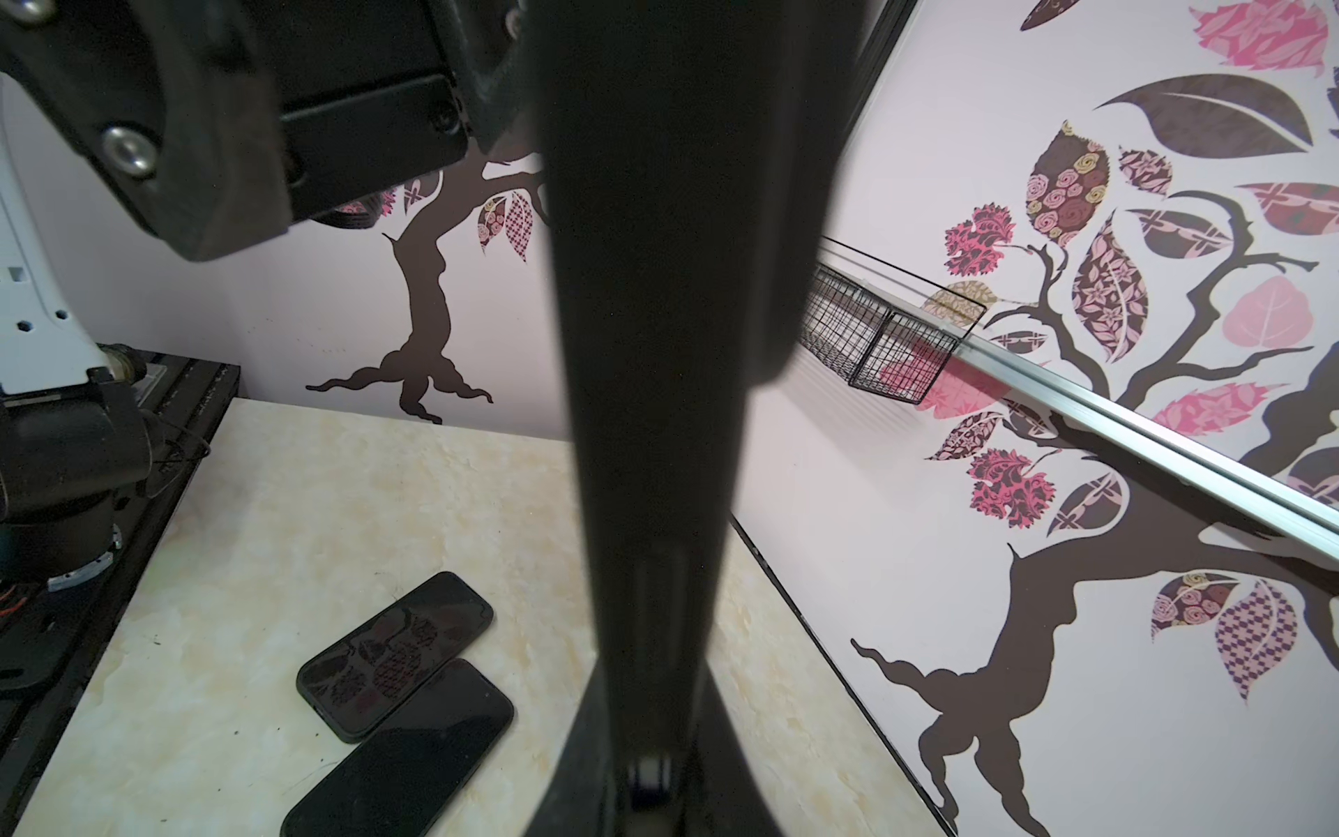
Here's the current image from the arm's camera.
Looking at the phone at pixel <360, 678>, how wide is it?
7.0 cm

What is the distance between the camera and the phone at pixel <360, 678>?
37.0 cm

